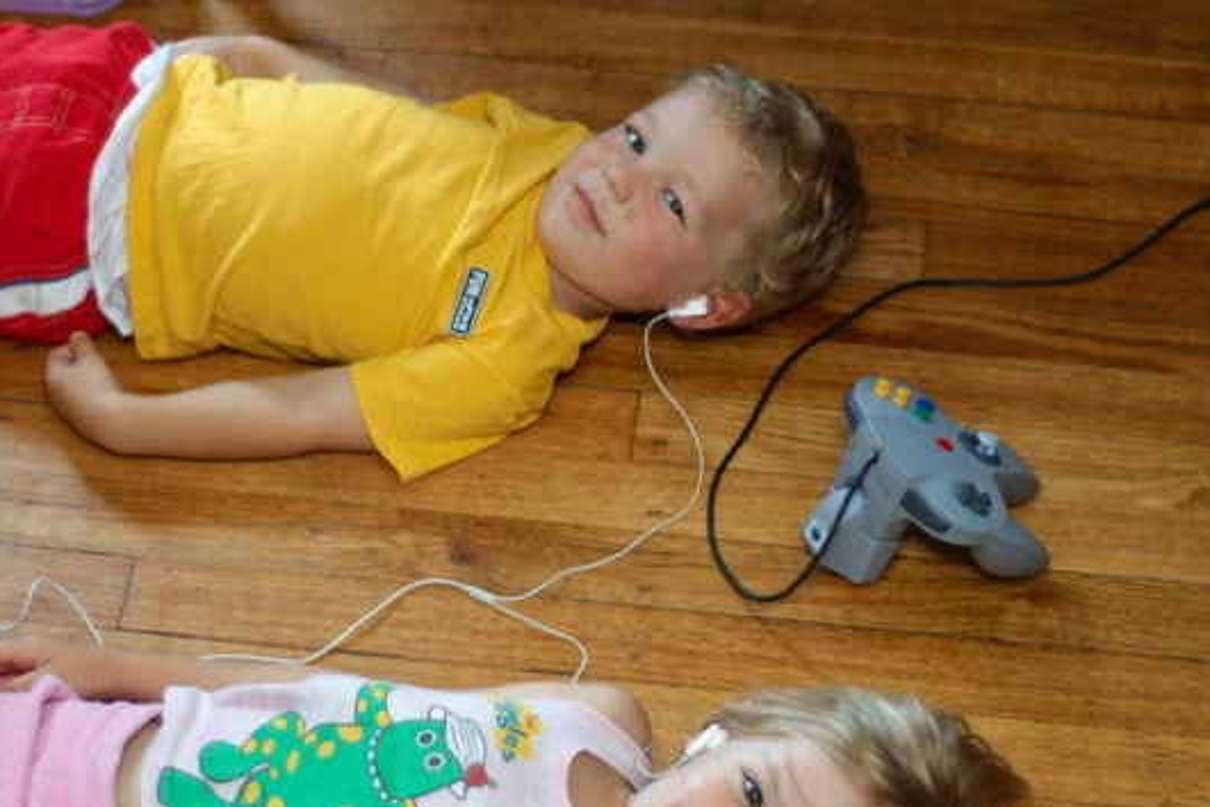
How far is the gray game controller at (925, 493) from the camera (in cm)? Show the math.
Endpoints: (803, 541), (1041, 542)
True span: about 23.6 cm
Span in pixels = sqrt((1041 - 803)^2 + (542 - 541)^2) = 238 px
Focal length: about 1730 px
Depth = focal length * true span / span in pixels = 1730 * 23.6 / 238 = 171.5 cm
